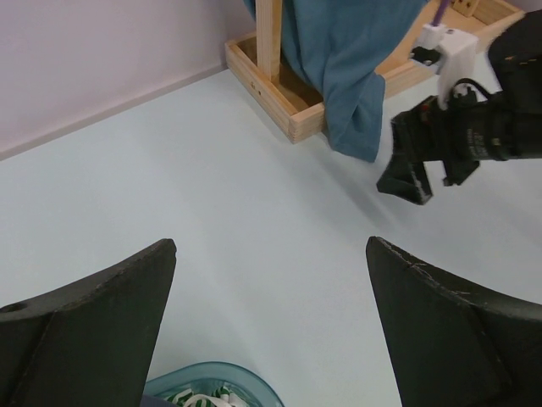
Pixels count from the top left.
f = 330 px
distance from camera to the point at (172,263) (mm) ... 145
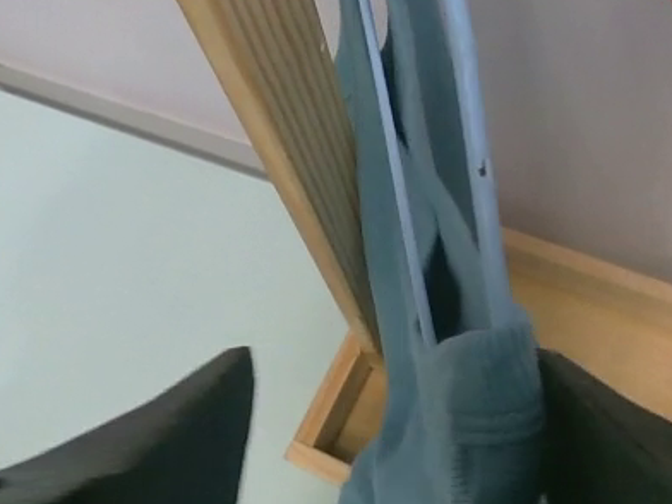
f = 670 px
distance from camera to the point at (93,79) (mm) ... 738
